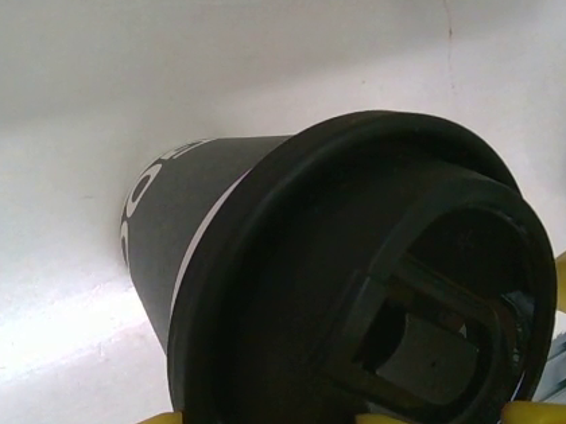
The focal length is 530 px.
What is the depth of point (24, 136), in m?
0.166
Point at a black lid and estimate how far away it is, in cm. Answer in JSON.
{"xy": [371, 273], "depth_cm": 7.7}
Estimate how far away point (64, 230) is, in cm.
17.9
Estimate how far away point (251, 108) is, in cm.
19.9
